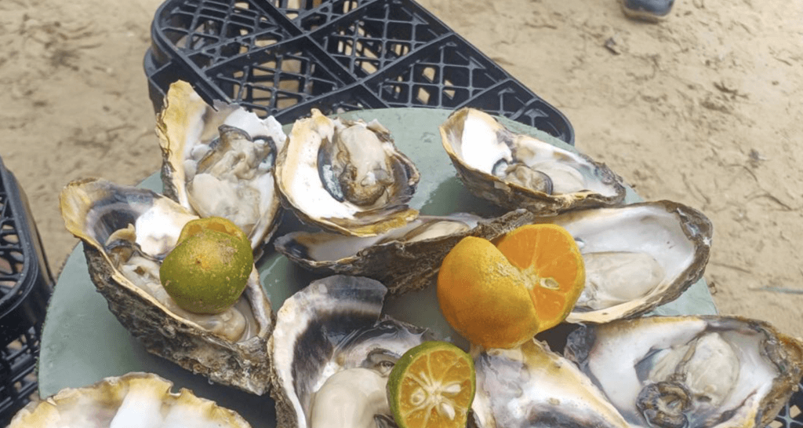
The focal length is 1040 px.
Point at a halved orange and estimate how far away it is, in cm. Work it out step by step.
Position in the image: (510, 284)
Edge pixels: (441, 309), (582, 258)
Size in the image = sqrt((582 - 441)^2 + (309 - 258)^2) = 150 px
True size: about 5.5 cm
Distance = focal length * true size / size in the image = 1040 * 5.5 / 150 = 38.1 cm
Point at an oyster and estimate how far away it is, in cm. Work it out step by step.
Position in the image: (394, 249)
Edge pixels: (282, 254), (531, 217)
Size in the image = sqrt((531 - 282)^2 + (254 - 217)^2) = 252 px
True size: about 9.7 cm
Distance = focal length * true size / size in the image = 1040 * 9.7 / 252 = 40.0 cm
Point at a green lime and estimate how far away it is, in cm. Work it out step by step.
Position in the image: (207, 270)
Edge pixels: (168, 294), (249, 244)
Size in the image = sqrt((249 - 168)^2 + (294 - 244)^2) = 95 px
True size: about 3.4 cm
Distance = focal length * true size / size in the image = 1040 * 3.4 / 95 = 37.2 cm
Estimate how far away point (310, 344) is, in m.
0.38
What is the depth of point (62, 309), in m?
0.40
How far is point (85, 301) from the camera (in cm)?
40.0
